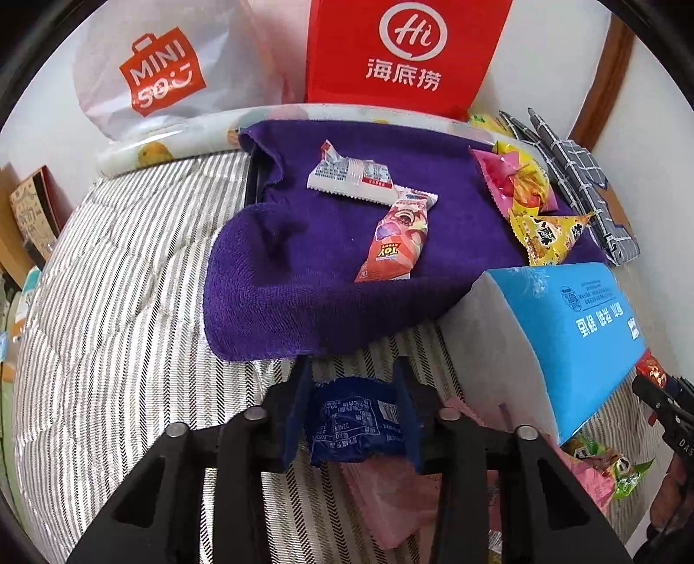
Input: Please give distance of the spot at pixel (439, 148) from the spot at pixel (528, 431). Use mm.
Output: 295
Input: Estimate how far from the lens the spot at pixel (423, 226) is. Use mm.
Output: 164
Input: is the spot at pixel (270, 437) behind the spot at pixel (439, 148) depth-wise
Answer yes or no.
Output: no
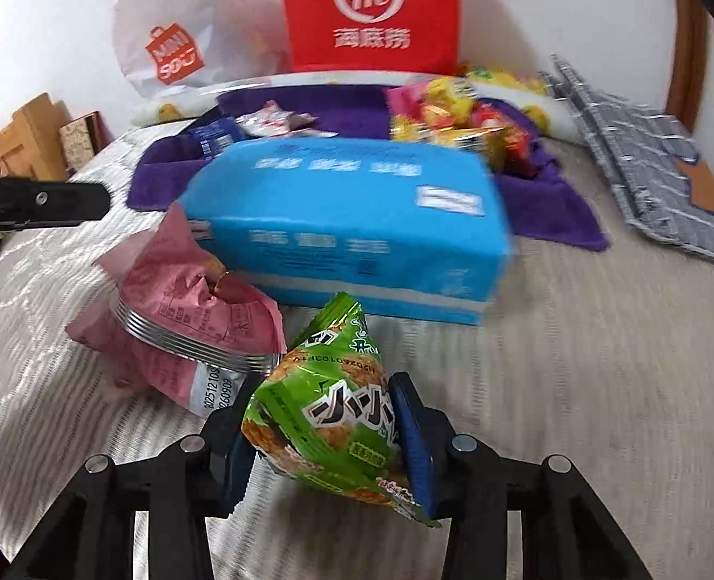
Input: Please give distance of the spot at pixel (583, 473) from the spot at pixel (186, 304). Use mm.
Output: 184
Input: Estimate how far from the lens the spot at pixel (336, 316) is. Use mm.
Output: 120
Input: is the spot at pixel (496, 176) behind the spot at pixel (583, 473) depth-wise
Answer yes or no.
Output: yes
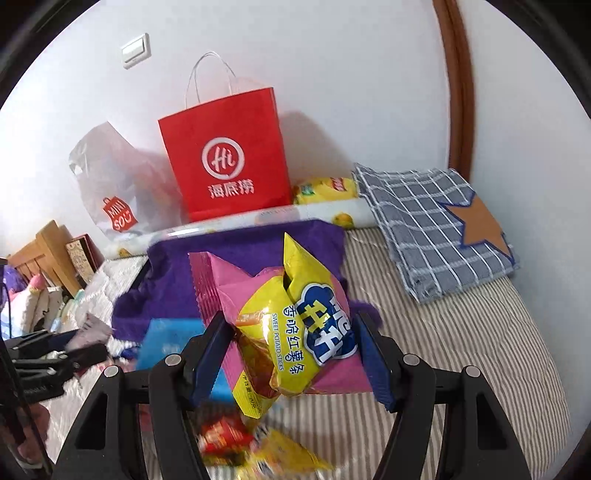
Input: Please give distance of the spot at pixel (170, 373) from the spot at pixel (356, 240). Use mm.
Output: 376
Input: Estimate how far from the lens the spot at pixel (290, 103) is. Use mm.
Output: 430
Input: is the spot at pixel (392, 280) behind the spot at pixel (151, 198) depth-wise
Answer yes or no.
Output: no
